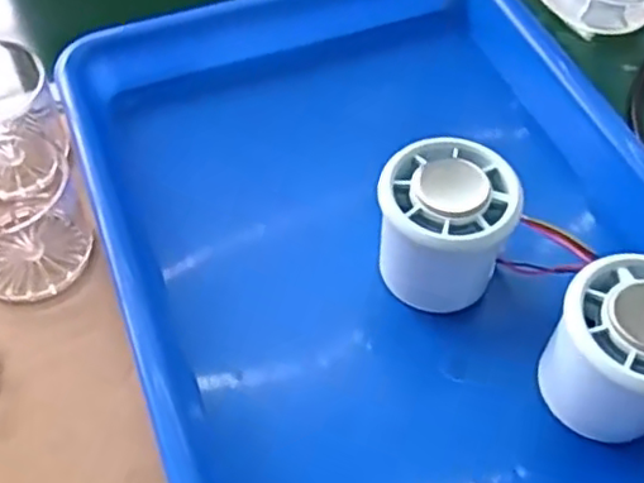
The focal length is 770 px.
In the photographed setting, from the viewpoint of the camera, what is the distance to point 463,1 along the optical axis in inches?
17.68

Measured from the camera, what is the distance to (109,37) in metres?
0.407

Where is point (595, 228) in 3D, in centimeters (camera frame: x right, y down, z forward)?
(13.4, -0.6, 37.9)

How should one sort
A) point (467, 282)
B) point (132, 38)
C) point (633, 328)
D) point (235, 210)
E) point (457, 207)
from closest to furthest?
point (633, 328) < point (457, 207) < point (467, 282) < point (235, 210) < point (132, 38)

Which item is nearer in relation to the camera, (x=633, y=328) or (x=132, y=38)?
(x=633, y=328)

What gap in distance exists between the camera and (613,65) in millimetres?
441

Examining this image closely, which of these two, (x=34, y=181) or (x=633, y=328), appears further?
(x=34, y=181)

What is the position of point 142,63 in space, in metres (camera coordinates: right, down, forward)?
(-0.098, -0.097, 0.420)

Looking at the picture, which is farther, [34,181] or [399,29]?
[399,29]

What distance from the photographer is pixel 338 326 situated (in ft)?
1.103

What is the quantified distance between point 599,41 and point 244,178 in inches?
8.93

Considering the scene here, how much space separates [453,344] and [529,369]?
33 millimetres

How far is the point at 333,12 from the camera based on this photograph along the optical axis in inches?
17.91

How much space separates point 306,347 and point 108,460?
92 millimetres

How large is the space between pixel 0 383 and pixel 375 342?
16.0 cm

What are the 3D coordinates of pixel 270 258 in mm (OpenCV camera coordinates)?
(-24, 8, 355)

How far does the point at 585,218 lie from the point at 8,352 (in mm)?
278

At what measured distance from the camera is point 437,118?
0.425 meters

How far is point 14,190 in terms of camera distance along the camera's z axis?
379 mm

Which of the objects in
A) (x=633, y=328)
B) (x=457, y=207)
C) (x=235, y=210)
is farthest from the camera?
(x=235, y=210)

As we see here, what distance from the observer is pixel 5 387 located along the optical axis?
1.062ft

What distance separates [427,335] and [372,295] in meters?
0.031

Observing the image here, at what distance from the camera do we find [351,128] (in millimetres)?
421
